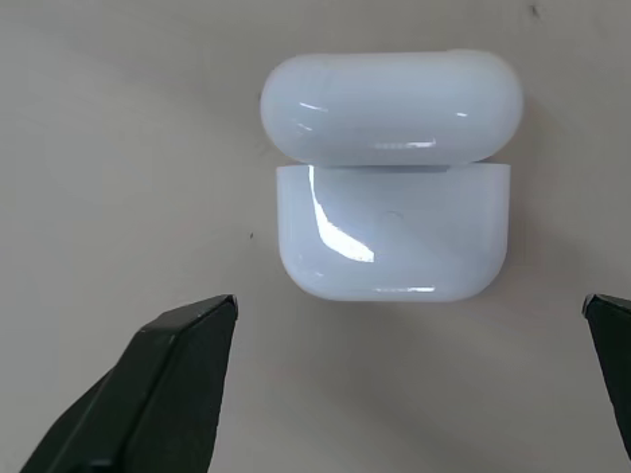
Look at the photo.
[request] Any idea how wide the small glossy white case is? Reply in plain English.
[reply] 49 millimetres, roughly.
